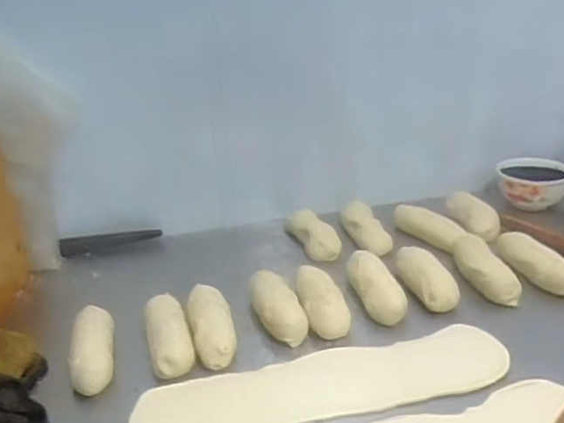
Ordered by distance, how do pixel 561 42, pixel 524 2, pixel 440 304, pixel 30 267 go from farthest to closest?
pixel 561 42 > pixel 524 2 > pixel 30 267 > pixel 440 304

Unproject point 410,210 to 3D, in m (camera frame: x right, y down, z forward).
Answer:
(0.193, -0.002, 0.946)

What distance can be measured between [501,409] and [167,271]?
49.2cm

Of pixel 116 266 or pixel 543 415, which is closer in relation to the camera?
pixel 543 415

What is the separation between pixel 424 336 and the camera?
69.6cm

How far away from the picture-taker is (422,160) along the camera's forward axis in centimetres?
133.0

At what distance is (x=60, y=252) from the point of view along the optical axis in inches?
35.30

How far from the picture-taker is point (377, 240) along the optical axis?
0.907 metres

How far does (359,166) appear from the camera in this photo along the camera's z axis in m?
1.243

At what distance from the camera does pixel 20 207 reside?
2.709ft

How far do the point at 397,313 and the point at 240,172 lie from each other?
18.22 inches

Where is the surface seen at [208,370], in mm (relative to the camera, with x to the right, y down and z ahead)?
(-77, 166, 651)

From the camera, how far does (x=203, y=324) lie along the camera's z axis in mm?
685

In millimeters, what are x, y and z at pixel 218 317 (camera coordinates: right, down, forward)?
(-70, 117, 691)

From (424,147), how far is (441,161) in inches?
3.48

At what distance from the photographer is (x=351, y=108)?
1059 millimetres

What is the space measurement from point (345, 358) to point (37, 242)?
461 mm

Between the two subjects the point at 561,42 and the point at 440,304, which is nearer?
the point at 440,304

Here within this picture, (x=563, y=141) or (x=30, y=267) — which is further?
(x=563, y=141)

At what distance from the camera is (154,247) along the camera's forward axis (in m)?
0.905

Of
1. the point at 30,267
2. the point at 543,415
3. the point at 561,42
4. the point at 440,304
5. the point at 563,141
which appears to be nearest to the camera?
the point at 543,415

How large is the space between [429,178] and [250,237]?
57.7cm

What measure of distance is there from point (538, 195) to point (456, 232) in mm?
175
